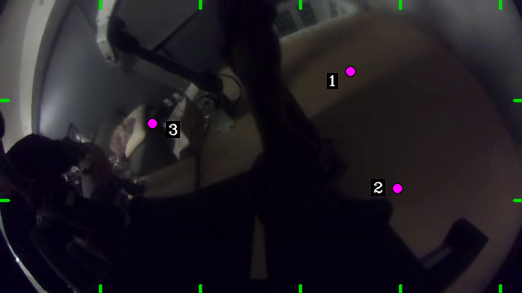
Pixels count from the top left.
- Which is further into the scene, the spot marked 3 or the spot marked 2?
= spot marked 3
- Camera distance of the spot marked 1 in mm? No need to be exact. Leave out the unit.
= 412
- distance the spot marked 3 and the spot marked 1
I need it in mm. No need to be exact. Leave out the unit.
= 2028
